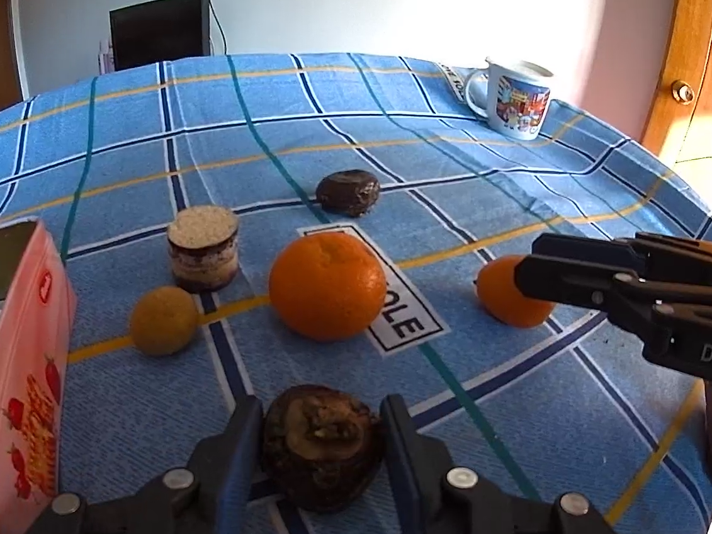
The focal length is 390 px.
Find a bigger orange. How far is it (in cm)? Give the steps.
Pixel: (325, 283)
Endpoints: (269, 286), (386, 286)
Size in pixels = 386 - 269 = 117 px
Actual size ≈ 4.6 cm
Distance from the camera = focal length * actual size / size in pixels = 390 * 4.6 / 117 = 15.3 cm
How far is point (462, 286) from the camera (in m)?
0.191
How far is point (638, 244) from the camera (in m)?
0.146
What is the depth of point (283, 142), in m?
0.313
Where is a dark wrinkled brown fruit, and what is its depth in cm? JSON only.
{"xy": [322, 439], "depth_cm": 10.4}
